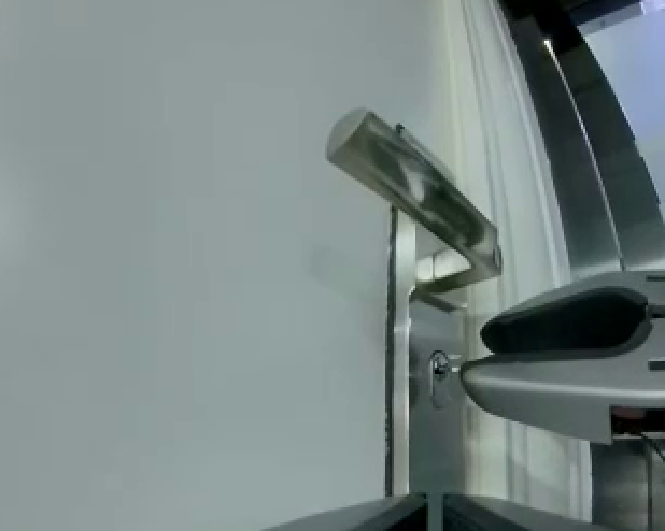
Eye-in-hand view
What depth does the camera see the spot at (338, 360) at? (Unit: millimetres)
~165 mm.
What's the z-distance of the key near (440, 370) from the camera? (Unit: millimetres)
~191 mm.
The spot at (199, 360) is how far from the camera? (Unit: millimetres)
~127 mm.
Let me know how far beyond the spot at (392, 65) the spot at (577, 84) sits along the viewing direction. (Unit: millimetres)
~435 mm.
